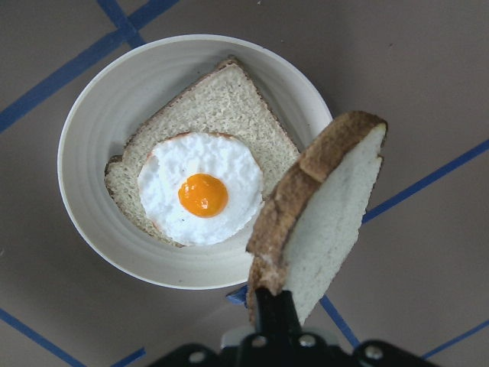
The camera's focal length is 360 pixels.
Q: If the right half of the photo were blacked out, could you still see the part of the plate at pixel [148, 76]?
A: yes
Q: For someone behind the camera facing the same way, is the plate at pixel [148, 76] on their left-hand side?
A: yes
